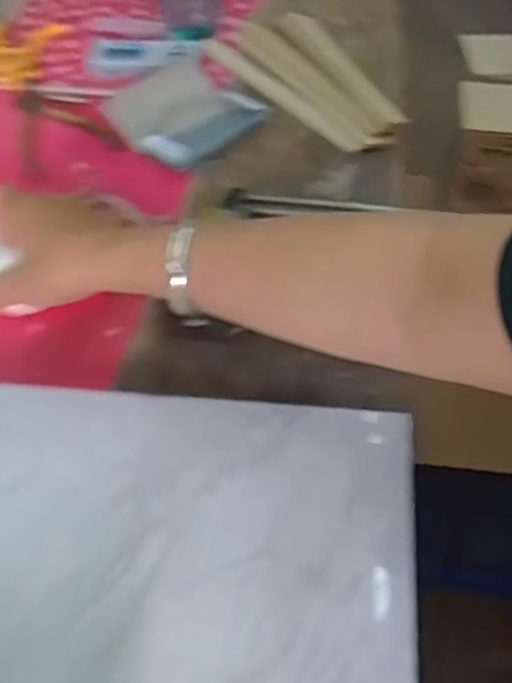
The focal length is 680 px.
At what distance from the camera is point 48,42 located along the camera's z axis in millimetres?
808

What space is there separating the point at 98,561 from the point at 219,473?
8.5 cm

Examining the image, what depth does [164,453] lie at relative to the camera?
1.497 ft

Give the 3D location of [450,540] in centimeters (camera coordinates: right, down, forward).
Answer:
(29.3, 29.6, 102.8)

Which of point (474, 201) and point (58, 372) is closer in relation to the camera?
point (58, 372)

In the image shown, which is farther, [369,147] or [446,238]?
[369,147]

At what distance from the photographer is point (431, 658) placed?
101.0cm

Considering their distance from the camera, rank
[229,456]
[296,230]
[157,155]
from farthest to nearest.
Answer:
[157,155] → [229,456] → [296,230]

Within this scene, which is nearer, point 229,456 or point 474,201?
point 229,456

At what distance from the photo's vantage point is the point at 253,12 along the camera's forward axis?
0.833 m

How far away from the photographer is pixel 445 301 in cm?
31.7

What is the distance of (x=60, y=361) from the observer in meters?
0.541

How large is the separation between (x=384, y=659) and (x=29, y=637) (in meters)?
0.194

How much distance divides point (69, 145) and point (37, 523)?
15.94 inches

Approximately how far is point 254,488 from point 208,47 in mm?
563

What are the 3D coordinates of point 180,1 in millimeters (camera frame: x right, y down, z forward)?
(-100, -448, 858)

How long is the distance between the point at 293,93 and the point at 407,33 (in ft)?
3.130

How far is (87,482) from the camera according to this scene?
45.2 cm

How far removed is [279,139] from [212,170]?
8.1 cm

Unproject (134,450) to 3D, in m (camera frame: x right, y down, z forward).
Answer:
(-0.078, 0.069, 0.460)

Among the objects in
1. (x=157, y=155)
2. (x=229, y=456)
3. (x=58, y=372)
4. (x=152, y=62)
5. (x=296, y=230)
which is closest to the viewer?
(x=296, y=230)

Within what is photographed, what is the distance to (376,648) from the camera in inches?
15.03

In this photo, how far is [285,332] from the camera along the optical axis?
1.301 ft
